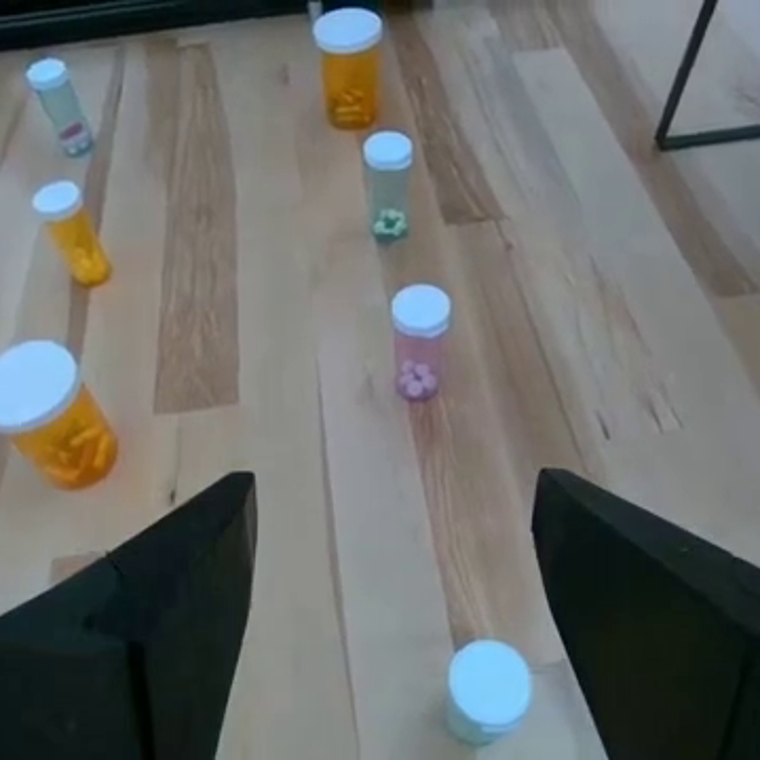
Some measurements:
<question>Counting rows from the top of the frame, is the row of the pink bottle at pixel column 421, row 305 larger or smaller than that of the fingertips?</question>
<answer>The row number is smaller for the pink bottle at pixel column 421, row 305.</answer>
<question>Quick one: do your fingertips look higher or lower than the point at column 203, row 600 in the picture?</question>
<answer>The fingertips are higher in the picture.</answer>
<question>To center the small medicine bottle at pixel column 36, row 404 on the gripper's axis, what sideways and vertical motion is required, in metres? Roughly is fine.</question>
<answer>Move the gripper 0.14 m to the left and 0.05 m down.</answer>
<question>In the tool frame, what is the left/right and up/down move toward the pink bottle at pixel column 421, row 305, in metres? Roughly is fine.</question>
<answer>Aligning the claw with the pink bottle at pixel column 421, row 305 in the tool frame takes 0.03 m to the right and 0.02 m down.</answer>
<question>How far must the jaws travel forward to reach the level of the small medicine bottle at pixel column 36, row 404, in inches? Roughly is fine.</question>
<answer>7 in ahead.</answer>
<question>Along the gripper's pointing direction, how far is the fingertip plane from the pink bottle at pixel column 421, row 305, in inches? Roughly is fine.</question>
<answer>About 8 in, forward only.</answer>
